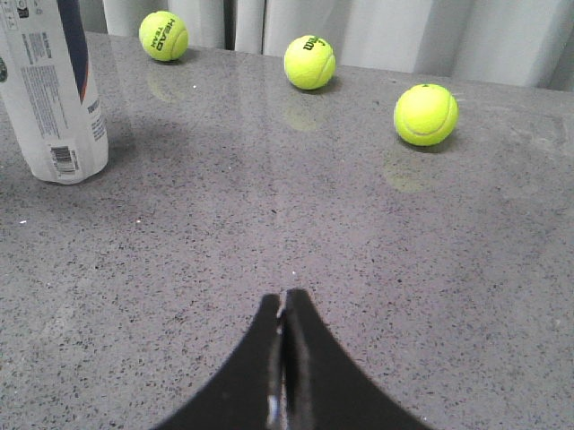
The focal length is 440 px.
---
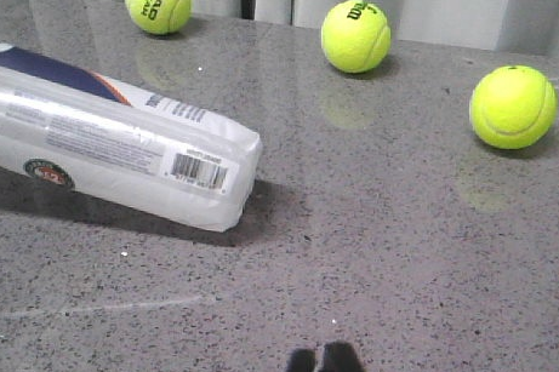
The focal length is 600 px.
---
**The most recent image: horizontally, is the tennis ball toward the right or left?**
Right

